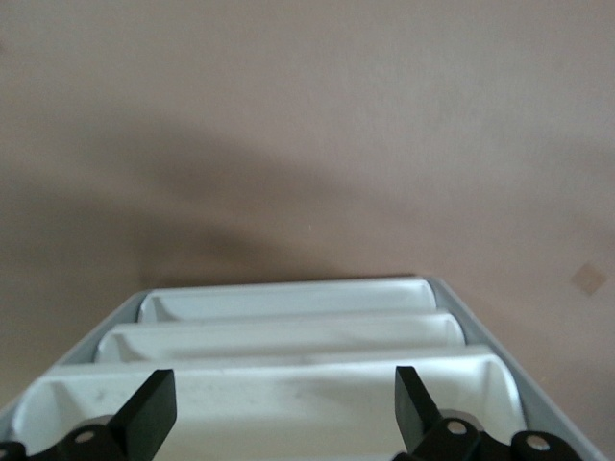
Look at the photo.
Q: please estimate depth for pixel (444, 315)
Use centimeters. Leave out the unit.
A: 26.7
Q: The top drawer at (335, 385) and pixel (115, 45): which of them is farther from the lens?
A: pixel (115, 45)
Q: Camera-to-pixel (326, 323) range? Use centimeters. Leave out the unit.
A: 27.0
